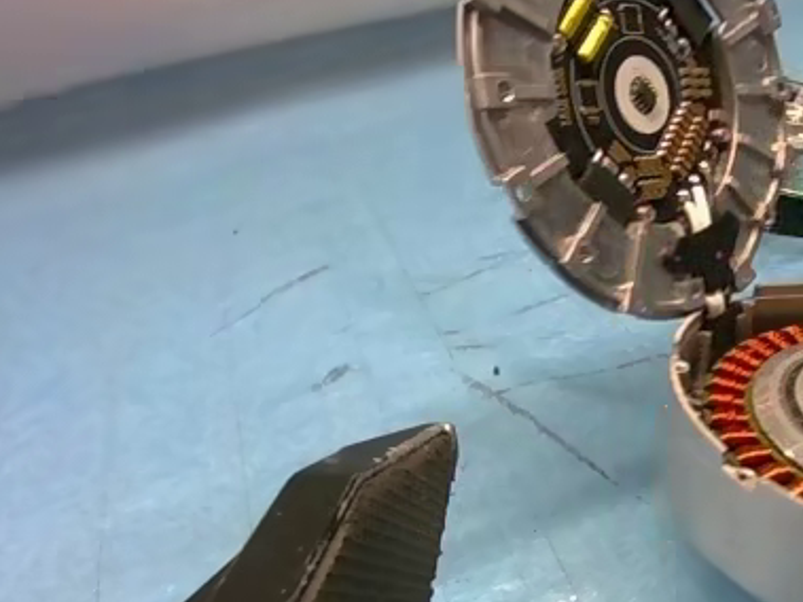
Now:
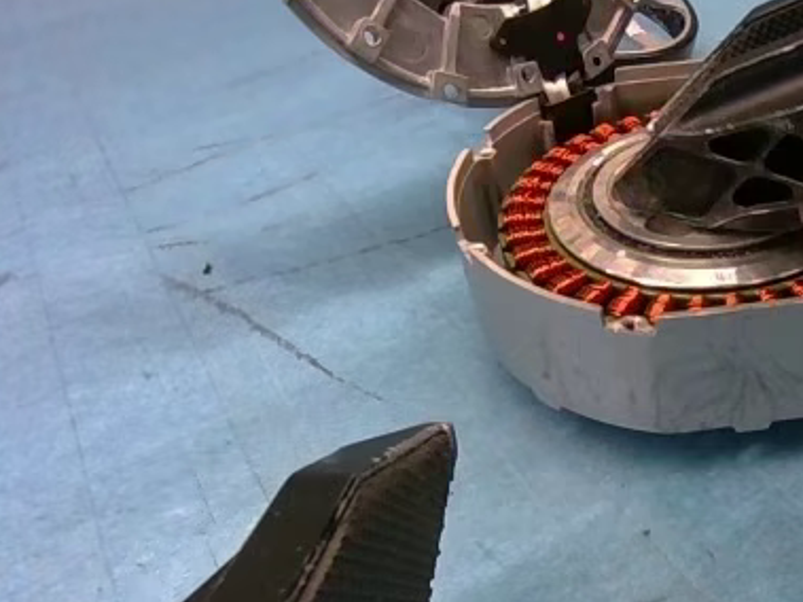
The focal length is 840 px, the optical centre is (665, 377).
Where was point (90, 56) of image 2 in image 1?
[377, 165]
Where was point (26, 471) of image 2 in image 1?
hidden
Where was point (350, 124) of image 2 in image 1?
hidden
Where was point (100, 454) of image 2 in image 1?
hidden
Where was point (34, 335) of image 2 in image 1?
[371, 422]
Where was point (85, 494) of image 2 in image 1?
hidden
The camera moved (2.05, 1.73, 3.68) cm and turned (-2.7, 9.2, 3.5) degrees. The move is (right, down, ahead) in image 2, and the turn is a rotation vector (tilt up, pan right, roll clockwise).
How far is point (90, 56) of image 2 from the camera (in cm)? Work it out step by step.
In image 1: (377, 165)
Lens distortion: too large to triangulate
Estimated depth ~ 30.5 cm
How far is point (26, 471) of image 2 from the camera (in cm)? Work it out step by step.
In image 1: hidden, so can't triangulate
Estimated depth ~ 15.0 cm
